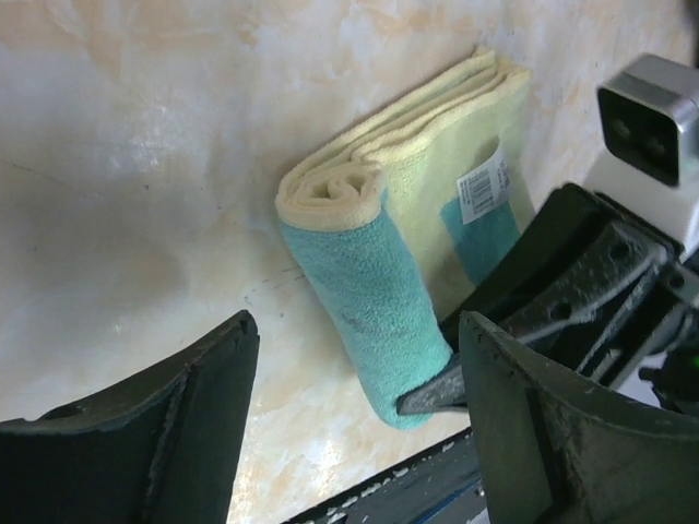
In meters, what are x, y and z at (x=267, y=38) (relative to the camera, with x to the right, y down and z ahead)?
(-0.027, -0.072, 0.151)

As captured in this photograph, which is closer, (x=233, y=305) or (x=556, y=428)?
(x=556, y=428)

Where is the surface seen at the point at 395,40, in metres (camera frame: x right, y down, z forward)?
(0.019, -0.091, 0.193)

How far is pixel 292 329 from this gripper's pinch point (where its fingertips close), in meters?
0.060

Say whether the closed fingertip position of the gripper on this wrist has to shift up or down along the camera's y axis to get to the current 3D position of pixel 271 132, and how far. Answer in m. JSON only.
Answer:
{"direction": "up", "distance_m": 0.064}

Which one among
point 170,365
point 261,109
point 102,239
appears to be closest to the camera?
point 170,365

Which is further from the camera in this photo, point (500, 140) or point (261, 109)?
point (500, 140)

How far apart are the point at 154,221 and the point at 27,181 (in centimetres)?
3.5

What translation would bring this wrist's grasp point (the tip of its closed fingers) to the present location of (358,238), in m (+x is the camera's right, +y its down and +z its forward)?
(0.001, -0.027, 0.007)

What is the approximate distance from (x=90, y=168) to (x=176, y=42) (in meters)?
0.043

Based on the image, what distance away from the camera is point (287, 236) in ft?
0.527

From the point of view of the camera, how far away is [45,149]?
0.117 m

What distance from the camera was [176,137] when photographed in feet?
0.461

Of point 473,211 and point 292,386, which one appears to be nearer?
point 292,386

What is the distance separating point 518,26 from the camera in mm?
258

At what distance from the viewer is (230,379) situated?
117 millimetres

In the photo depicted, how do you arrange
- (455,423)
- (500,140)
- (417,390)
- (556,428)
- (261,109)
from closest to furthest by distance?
1. (556,428)
2. (261,109)
3. (417,390)
4. (500,140)
5. (455,423)

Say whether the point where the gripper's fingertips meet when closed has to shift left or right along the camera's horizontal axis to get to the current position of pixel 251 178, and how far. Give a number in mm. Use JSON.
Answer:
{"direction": "left", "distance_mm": 36}

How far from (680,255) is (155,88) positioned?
205 mm

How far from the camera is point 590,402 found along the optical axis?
0.078 metres

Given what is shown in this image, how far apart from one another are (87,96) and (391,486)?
294mm

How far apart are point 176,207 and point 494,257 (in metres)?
0.180

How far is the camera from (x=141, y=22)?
124 mm

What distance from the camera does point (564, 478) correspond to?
7.4 centimetres

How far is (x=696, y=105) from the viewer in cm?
16.3

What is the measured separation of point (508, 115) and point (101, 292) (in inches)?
7.99

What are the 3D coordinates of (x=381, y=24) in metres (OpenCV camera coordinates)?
(0.013, -0.094, 0.185)
